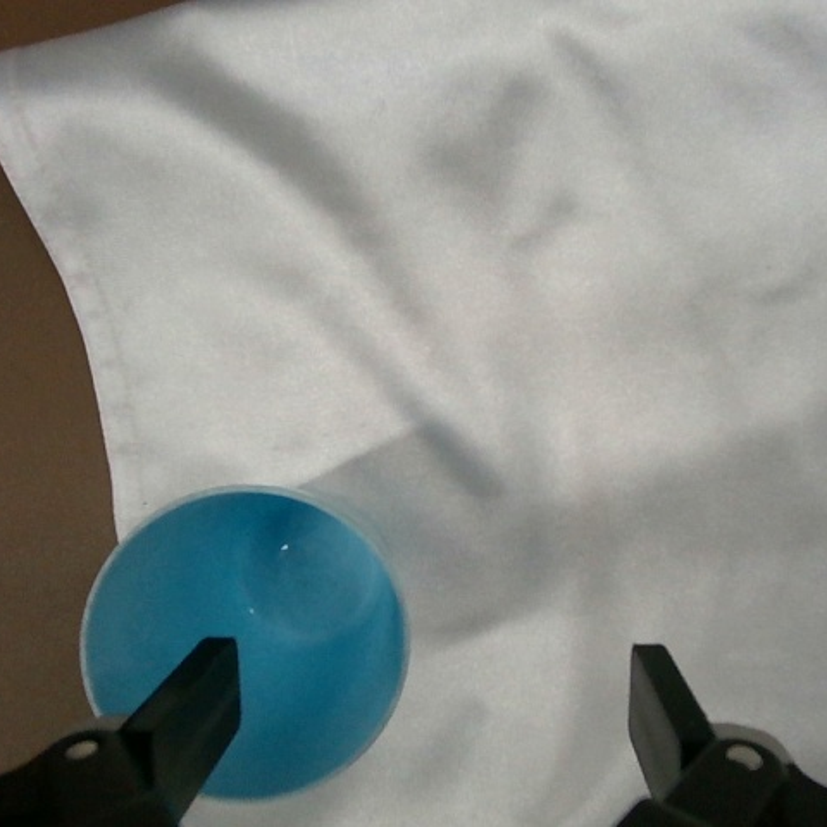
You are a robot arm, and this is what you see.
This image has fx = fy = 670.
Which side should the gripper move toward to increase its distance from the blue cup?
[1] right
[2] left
1
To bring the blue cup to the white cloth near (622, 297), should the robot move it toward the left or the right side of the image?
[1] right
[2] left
1
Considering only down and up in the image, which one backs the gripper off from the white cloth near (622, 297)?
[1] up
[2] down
2
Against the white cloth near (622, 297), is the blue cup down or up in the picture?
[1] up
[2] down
2
